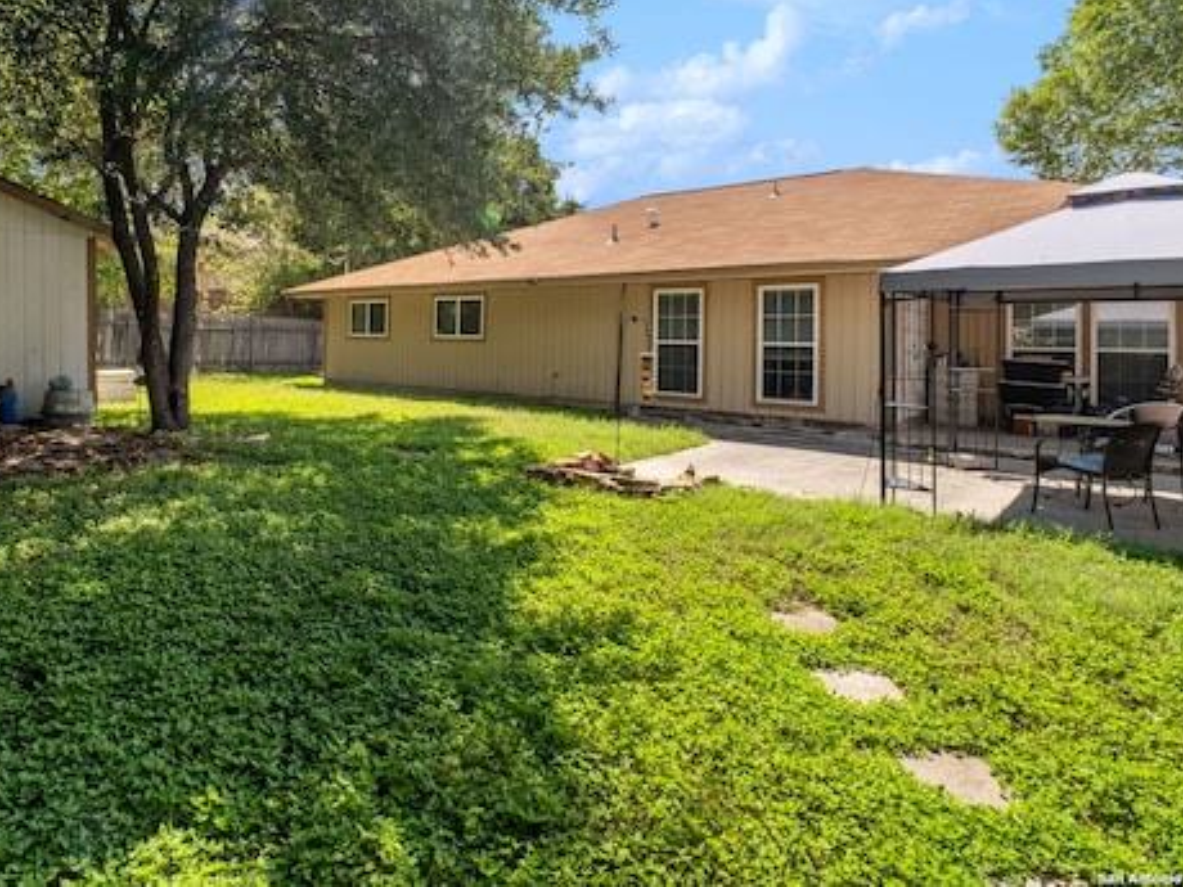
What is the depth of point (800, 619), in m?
3.957
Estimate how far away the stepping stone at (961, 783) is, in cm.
262.1
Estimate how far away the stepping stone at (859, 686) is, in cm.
326.4
